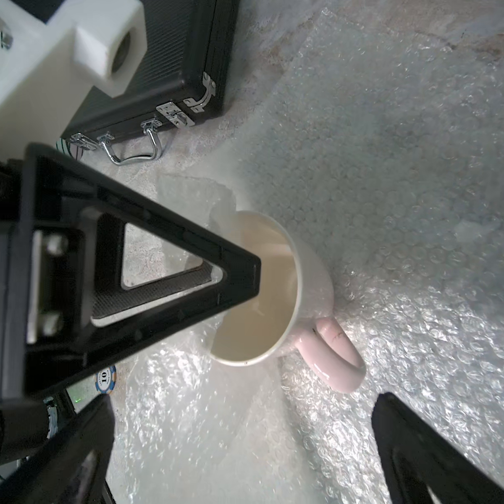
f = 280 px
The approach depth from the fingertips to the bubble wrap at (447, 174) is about 0.146 m.
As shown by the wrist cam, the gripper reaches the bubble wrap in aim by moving up.
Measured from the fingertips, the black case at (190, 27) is 0.349 m away.
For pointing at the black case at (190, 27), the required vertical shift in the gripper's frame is up.
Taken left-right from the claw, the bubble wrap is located 0.151 m to the right.
